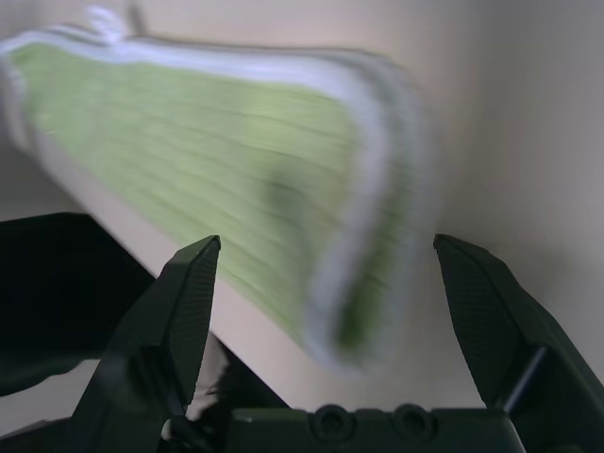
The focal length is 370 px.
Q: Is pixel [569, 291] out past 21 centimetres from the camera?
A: No
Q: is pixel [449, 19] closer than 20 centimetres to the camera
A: Yes
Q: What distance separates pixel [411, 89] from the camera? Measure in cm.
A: 12.7 centimetres, roughly.
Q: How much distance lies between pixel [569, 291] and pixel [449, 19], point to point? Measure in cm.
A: About 9.1 centimetres.
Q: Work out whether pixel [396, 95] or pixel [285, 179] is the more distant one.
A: Pixel [285, 179].
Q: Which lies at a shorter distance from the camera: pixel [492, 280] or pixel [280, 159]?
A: Looks like pixel [492, 280].
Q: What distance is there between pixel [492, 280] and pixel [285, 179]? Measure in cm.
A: I'd say 10.4 centimetres.
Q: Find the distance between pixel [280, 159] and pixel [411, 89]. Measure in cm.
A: About 6.8 centimetres, straight-line.
